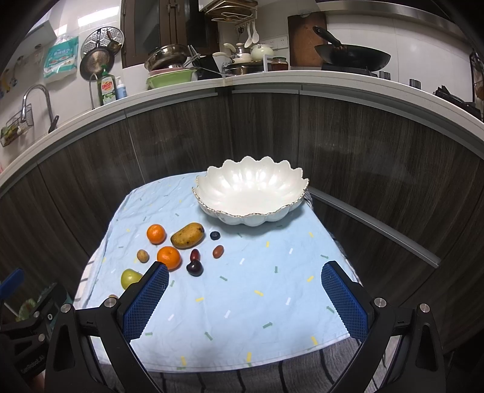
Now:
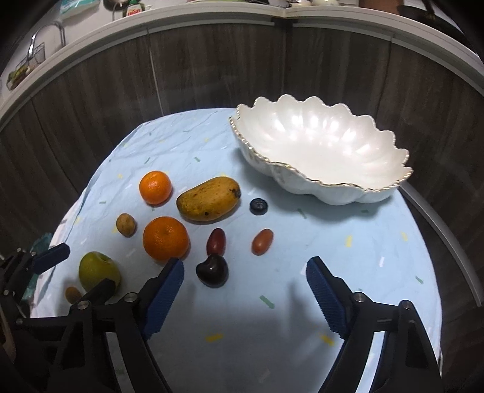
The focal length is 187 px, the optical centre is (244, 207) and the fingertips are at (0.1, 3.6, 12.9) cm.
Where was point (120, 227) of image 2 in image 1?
[140, 257]
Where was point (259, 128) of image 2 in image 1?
[212, 189]
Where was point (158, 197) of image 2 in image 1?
[159, 239]
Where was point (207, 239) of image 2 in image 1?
[189, 255]
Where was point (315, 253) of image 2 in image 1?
[247, 253]
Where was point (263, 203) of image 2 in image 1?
[217, 233]
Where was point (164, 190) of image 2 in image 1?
[162, 234]
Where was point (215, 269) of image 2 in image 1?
[195, 266]
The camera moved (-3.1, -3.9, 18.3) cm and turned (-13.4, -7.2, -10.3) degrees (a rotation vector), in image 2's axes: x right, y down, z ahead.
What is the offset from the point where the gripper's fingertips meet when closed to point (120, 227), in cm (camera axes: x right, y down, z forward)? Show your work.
Same point in image 1: (140, 257)
Lens distortion: too large to triangulate
Estimated depth ≈ 18.6 cm
Right of the camera ≈ -14.8 cm
Down from the camera ≈ 2.4 cm
From the fingertips = (right, down, depth) - fingertips = (-14.8, 2.4, 18.6) - (0.1, 3.6, 12.9) = (-14.9, -1.2, 5.7) cm
If I closed now, would that point be between the fingertips? no
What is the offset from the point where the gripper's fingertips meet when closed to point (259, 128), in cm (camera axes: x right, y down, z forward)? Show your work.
Same point in image 1: (212, 189)
Lens distortion: too large to triangulate
Estimated depth ≈ 30.8 cm
Right of the camera ≈ 2.6 cm
Down from the camera ≈ -14.0 cm
From the fingertips = (right, down, depth) - fingertips = (2.6, -14.0, 30.8) - (0.1, 3.6, 12.9) = (2.5, -17.6, 17.9) cm
If I closed now, would that point be between the fingertips? no
